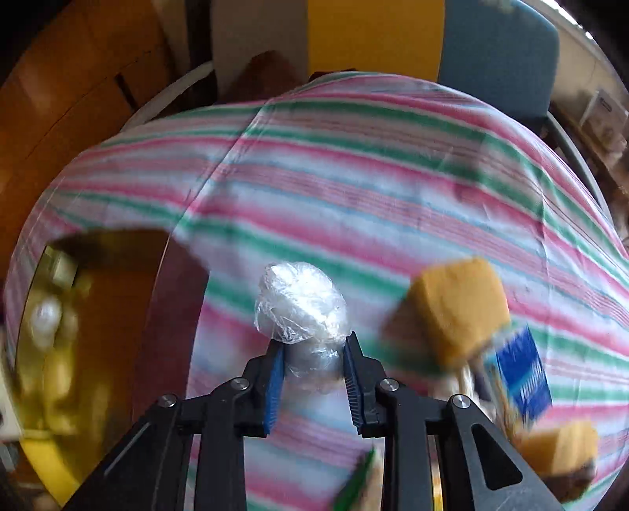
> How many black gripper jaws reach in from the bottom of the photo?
Two
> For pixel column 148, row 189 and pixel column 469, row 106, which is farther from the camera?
pixel column 148, row 189
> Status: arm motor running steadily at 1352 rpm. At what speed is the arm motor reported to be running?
1352 rpm
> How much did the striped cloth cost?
I can't tell the cloth's price from a photo.
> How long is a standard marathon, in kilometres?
About 42.2 kilometres
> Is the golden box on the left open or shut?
Open
